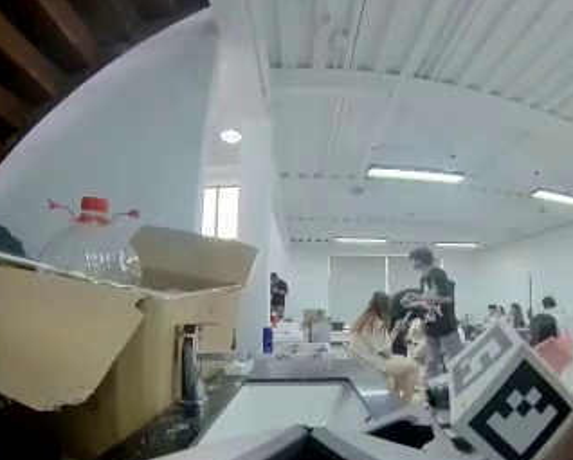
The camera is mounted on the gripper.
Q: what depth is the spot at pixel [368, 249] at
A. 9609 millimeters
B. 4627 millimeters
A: B. 4627 millimeters
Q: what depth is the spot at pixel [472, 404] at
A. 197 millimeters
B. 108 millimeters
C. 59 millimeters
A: B. 108 millimeters
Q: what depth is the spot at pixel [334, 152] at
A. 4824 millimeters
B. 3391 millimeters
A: B. 3391 millimeters
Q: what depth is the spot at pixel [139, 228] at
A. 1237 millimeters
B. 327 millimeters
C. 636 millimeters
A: A. 1237 millimeters
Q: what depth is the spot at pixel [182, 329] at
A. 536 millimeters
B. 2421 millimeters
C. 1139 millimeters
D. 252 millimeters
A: A. 536 millimeters
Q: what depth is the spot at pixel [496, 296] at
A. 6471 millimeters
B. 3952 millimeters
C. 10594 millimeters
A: B. 3952 millimeters
